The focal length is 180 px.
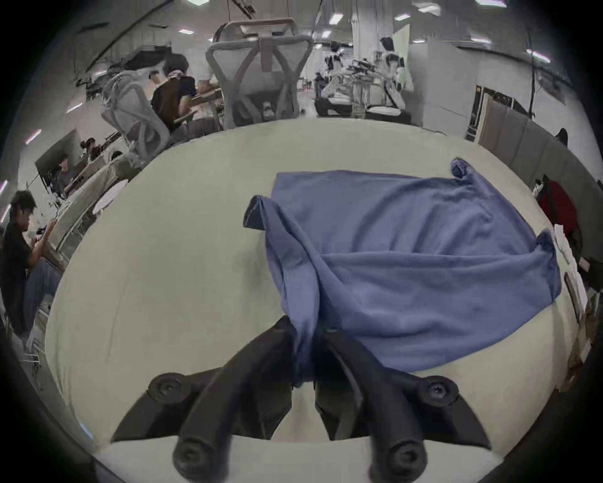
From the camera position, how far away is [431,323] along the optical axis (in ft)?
0.412

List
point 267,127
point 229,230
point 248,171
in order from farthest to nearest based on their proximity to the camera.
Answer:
point 267,127 → point 248,171 → point 229,230

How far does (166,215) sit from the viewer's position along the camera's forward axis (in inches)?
11.77

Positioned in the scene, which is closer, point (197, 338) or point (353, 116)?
point (197, 338)

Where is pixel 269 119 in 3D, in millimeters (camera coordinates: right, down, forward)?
(-171, -659, 805)

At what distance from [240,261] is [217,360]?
0.118 m

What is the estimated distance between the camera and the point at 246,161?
1.370 ft

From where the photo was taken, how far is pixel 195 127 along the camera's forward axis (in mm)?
1068

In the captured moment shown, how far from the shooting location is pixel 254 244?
229 millimetres

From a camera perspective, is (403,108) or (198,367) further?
(403,108)

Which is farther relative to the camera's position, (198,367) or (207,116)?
(207,116)

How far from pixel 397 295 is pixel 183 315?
9.14 inches

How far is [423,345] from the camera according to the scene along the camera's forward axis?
0.118 m

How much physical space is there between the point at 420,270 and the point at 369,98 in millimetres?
3784

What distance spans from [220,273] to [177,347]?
104 millimetres

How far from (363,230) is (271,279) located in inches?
5.03

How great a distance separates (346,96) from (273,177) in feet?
12.388

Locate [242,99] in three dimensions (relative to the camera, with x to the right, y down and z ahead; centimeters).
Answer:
(-31.1, -74.9, 71.0)

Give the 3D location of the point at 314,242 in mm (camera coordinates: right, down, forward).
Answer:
(15, 1, 216)

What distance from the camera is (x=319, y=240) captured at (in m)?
0.218

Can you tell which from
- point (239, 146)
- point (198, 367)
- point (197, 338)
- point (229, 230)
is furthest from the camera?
point (239, 146)

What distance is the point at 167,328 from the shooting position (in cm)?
15.4

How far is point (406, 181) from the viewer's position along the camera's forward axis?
0.286 metres
